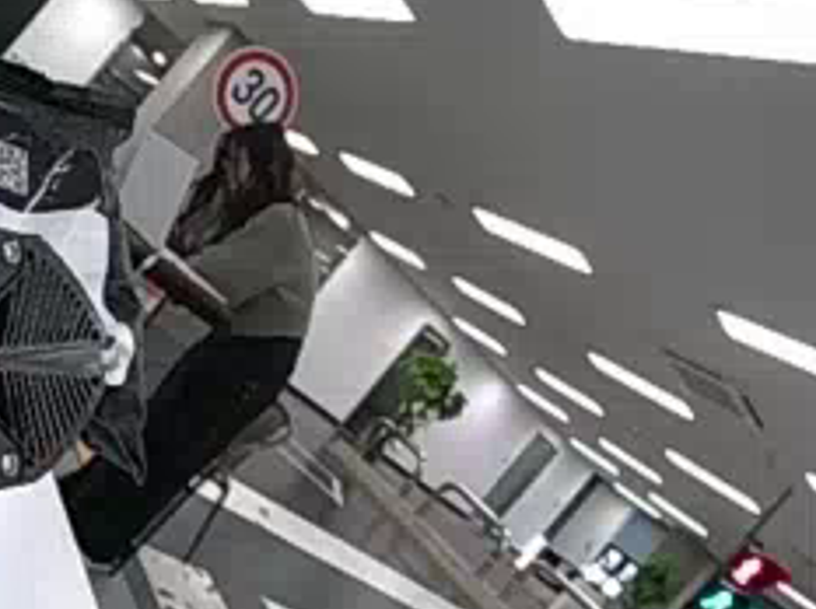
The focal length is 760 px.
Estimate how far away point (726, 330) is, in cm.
437.5
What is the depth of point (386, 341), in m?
7.103
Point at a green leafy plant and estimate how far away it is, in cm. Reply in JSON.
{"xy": [436, 400], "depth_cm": 701.9}
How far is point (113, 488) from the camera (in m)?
2.309
